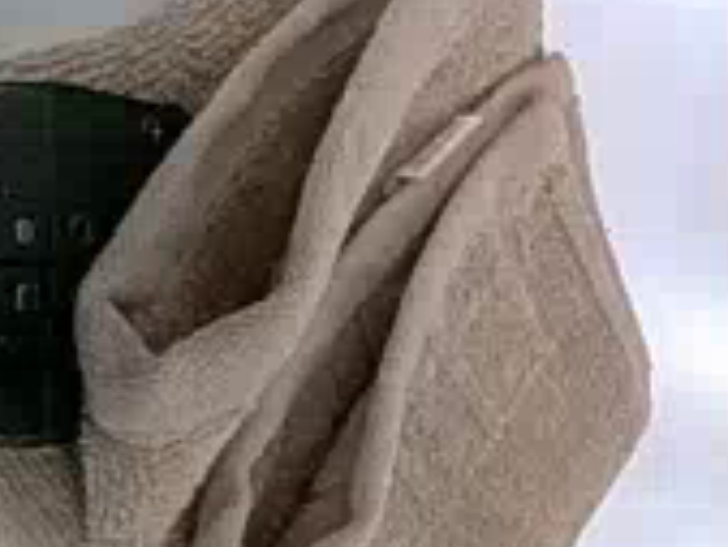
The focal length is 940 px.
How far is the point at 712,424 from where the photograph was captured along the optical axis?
52.3 cm

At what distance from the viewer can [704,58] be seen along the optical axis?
398 mm

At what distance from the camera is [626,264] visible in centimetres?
39.5

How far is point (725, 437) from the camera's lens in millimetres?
545

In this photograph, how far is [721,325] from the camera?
1.622ft

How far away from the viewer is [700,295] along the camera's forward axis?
0.462 m

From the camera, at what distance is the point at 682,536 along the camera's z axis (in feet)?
1.759

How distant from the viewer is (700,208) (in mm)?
436

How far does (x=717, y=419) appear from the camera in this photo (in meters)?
0.524
